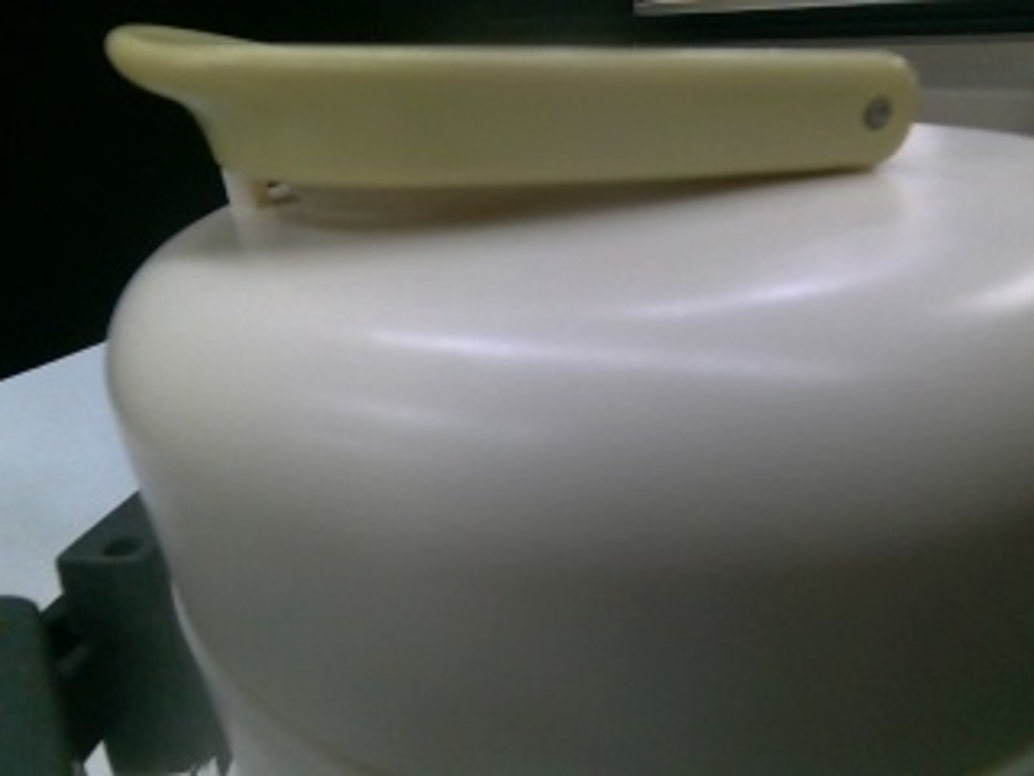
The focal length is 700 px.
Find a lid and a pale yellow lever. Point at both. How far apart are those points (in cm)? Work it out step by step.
Lid: at (689, 451), depth ≈ 4.5 cm
Pale yellow lever: at (528, 111), depth ≈ 5.7 cm
Offset in the image plane ≈ 2.9 cm
Depth offset = 5.7 - 4.5 = 1.2 cm
Total distance = sqrt(offset in the image plane^2 + depth offset^2) = sqrt(2.9^2 + 1.2^2) = 3.1 cm
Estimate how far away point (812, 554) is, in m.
0.045
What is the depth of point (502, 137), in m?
0.058
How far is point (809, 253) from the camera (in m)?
0.056
